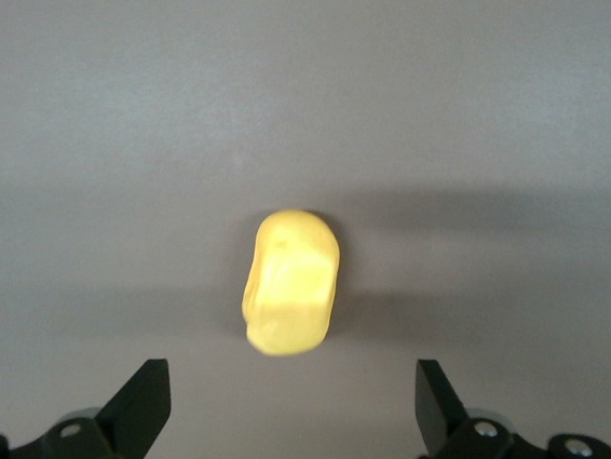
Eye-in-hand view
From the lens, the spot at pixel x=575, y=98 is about 0.265 meters away.
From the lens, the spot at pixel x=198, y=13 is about 0.275 meters away.
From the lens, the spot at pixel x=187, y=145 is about 0.290 meters away.
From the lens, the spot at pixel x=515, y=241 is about 0.283 meters away.
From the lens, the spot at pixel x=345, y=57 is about 0.272 meters away.
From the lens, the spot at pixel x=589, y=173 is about 0.272 meters away.
